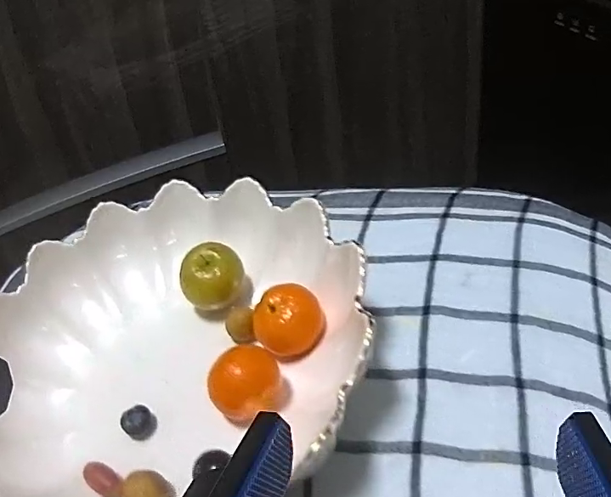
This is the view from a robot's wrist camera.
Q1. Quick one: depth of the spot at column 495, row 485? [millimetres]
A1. 246 millimetres

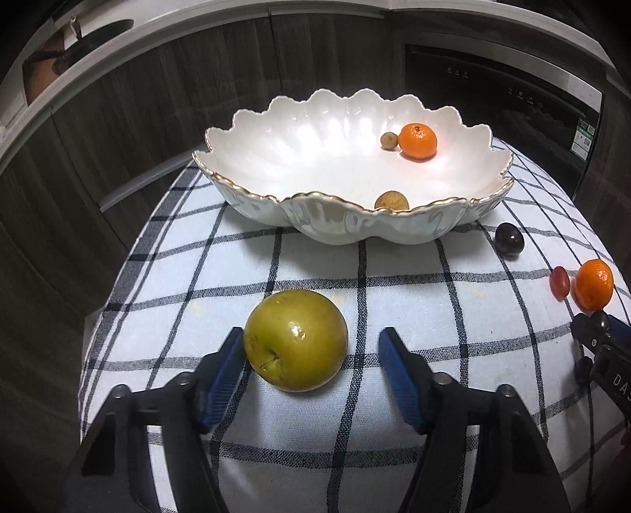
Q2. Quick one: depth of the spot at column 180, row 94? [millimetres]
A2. 400 millimetres

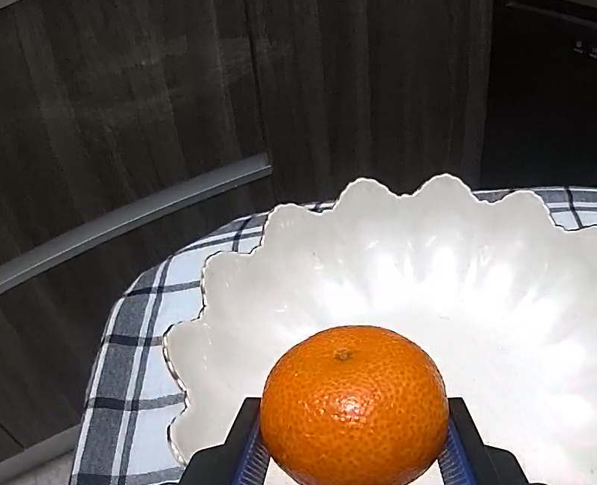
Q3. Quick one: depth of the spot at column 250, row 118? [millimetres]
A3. 618 millimetres

